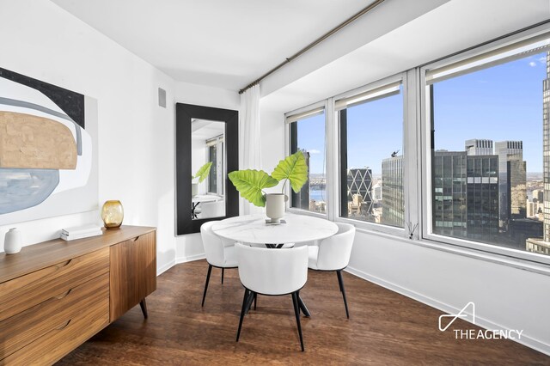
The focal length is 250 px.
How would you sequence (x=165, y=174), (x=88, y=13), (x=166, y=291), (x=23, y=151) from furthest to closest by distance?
(x=165, y=174) > (x=166, y=291) > (x=88, y=13) > (x=23, y=151)

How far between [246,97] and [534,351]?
394 cm

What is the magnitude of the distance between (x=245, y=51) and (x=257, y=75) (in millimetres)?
674

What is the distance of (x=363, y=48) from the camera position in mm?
2197

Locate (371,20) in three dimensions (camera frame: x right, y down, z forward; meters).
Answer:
(0.80, -1.35, 2.07)

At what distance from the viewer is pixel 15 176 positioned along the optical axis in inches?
65.8

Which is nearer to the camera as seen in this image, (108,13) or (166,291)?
(108,13)

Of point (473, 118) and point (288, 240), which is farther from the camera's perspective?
point (473, 118)

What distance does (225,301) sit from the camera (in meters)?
2.44

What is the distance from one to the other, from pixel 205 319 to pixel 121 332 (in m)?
0.64

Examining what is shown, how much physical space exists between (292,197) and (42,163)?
3.38 m

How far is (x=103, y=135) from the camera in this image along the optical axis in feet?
7.88

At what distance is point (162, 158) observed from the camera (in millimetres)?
3305

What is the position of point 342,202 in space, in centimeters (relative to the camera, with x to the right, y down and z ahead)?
(97, 28, 358)

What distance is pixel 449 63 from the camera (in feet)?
7.56

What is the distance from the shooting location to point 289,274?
1704 mm

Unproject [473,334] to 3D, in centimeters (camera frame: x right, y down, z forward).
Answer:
(154, 118, 194)

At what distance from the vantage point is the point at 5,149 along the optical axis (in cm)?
161

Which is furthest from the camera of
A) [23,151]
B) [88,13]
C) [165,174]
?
[165,174]

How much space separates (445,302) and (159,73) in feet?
13.2

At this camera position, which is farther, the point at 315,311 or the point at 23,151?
the point at 315,311

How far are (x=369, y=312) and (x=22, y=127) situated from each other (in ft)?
10.0

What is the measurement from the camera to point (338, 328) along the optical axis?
201 centimetres
